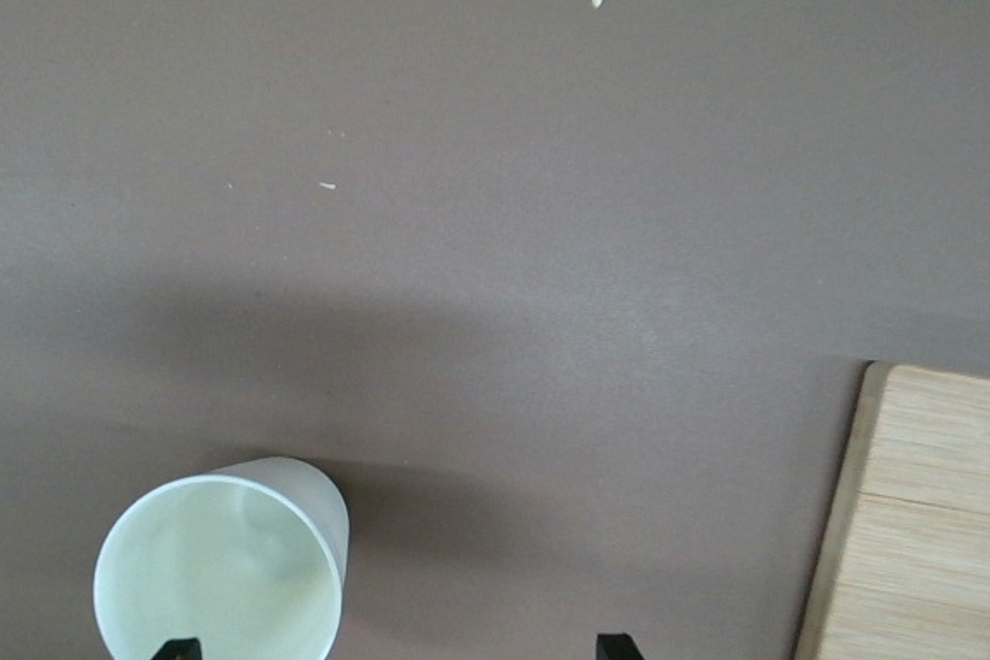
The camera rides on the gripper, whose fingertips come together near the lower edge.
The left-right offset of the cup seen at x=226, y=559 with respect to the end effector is 77 millimeters left.
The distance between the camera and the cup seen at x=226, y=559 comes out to 273 millimeters.
